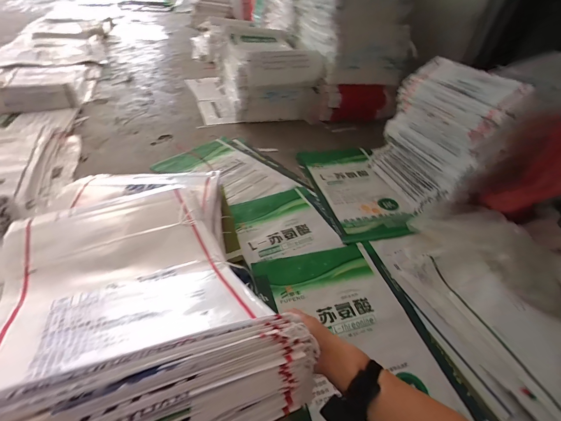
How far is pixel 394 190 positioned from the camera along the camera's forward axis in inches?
64.72

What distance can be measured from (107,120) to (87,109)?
0.764 ft

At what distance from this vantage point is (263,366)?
450mm

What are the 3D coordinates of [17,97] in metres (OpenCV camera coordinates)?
(-1.769, -0.761, 2.004)

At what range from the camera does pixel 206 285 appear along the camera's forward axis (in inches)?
29.77

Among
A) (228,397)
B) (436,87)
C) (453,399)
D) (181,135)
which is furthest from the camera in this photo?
(181,135)

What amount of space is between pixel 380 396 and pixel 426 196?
1273mm

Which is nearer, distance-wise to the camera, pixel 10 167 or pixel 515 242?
pixel 515 242

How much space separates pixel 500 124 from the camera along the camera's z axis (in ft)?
3.98

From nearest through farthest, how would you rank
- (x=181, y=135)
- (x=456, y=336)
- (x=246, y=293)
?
(x=246, y=293) < (x=456, y=336) < (x=181, y=135)

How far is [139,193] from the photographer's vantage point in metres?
1.10

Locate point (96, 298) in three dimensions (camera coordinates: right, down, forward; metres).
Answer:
(-0.444, 0.211, 0.718)

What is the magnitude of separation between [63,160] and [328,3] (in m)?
1.94

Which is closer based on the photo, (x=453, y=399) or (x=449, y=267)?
(x=453, y=399)

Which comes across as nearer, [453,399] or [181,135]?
[453,399]

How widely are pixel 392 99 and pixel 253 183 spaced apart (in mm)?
1359

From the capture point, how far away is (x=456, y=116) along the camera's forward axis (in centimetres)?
131.2

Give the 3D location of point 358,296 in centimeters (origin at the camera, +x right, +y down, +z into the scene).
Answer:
(29.8, 32.8, 114.0)

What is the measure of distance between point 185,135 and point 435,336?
1.80 meters

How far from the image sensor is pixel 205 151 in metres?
1.84

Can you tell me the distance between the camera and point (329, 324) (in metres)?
1.06

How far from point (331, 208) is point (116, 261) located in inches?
40.38

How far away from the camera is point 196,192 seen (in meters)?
1.16
